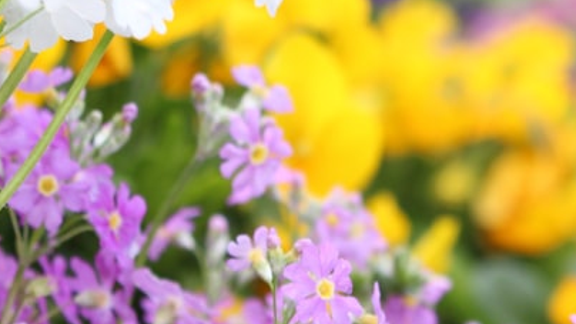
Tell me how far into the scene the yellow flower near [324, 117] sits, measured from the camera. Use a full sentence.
The camera sees the yellow flower near [324, 117] at a depth of 18.9 inches.
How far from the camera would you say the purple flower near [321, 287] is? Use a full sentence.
The purple flower near [321, 287] lies at roughly 13.8 inches from the camera.
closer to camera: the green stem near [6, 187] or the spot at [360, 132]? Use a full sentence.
In this photo, of the green stem near [6, 187] and the spot at [360, 132], the one closer to the camera is the green stem near [6, 187].
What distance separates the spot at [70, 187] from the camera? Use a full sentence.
By my estimate, the spot at [70, 187] is 14.5 inches from the camera.
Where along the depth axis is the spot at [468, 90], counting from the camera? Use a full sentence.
From where the picture was taken, the spot at [468, 90] is about 27.8 inches away.
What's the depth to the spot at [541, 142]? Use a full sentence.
The photo places the spot at [541, 142] at a depth of 28.4 inches.
